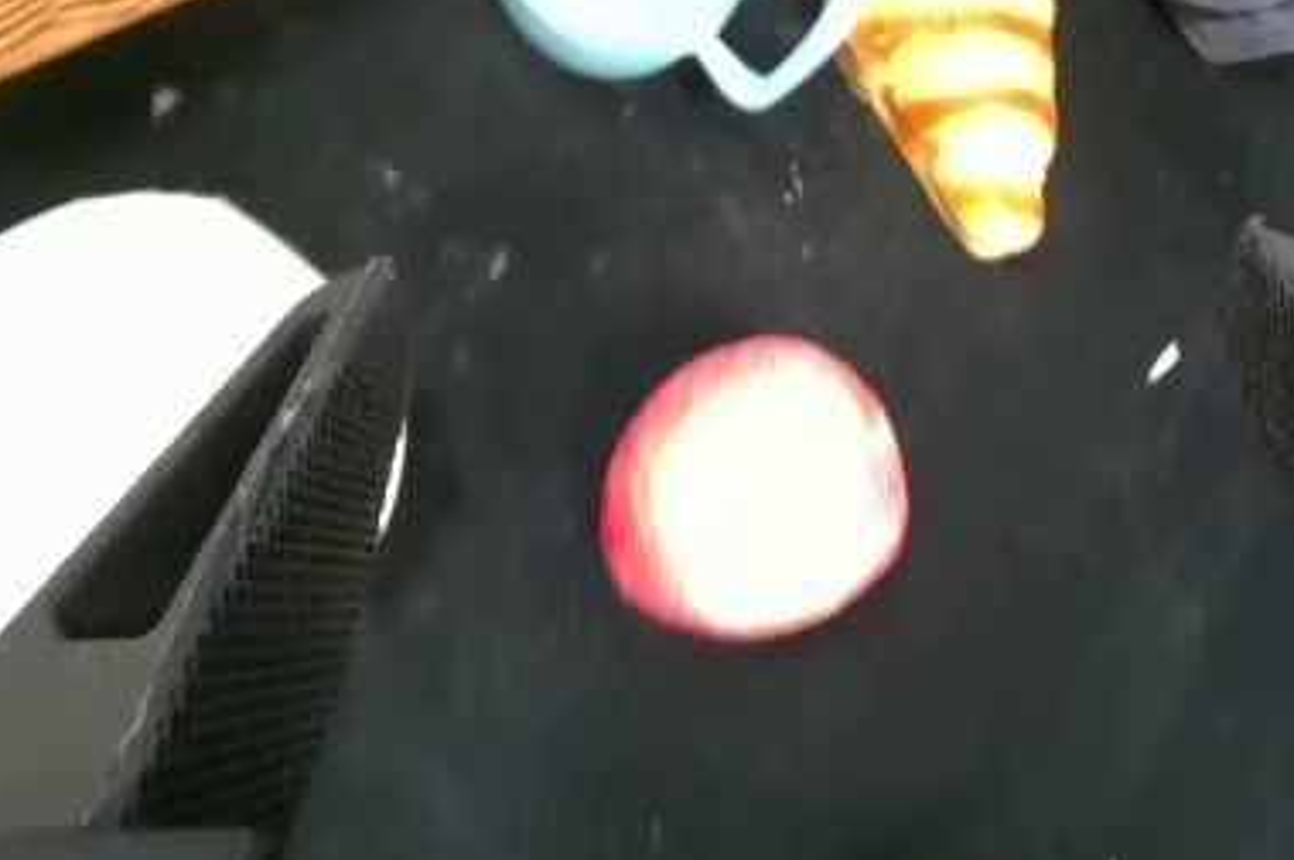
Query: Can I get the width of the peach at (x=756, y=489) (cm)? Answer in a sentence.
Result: The peach at (x=756, y=489) measures 7.4 cm across.
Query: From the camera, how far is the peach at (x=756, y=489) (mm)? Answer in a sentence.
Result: The peach at (x=756, y=489) lies at roughly 234 mm from the camera.
